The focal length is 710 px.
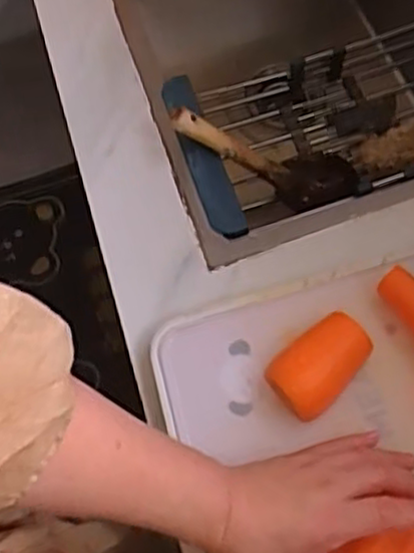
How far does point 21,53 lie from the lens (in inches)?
66.13

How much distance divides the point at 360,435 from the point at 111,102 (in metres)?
0.413

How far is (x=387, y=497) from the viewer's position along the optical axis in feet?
1.652

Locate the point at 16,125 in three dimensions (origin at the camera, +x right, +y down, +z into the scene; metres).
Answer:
(-0.445, -0.355, 1.668)

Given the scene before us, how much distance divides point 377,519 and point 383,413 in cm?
9.6

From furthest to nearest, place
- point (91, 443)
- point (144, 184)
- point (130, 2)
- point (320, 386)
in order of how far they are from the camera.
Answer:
point (130, 2) > point (144, 184) > point (320, 386) > point (91, 443)

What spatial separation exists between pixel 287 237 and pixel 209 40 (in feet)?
2.071

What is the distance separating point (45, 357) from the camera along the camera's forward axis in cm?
37.8

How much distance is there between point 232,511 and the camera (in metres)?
0.491

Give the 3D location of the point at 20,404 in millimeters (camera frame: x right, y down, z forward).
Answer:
(-91, 61, 371)

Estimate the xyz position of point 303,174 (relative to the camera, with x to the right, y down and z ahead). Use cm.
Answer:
(10.2, -10.9, 74.5)

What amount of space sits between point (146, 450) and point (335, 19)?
92.1cm

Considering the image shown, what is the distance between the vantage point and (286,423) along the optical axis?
570mm

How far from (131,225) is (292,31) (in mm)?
659

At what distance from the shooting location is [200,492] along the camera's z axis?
482mm

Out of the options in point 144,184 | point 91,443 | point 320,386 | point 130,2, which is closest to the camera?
point 91,443

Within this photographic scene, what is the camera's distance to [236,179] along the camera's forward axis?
792 mm

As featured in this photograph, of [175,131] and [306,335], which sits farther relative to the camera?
[175,131]

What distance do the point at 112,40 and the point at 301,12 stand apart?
49.6cm

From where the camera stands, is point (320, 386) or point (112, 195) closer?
point (320, 386)

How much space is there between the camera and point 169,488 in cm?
46.5

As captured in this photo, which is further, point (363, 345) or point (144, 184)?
point (144, 184)

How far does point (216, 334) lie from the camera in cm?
61.0
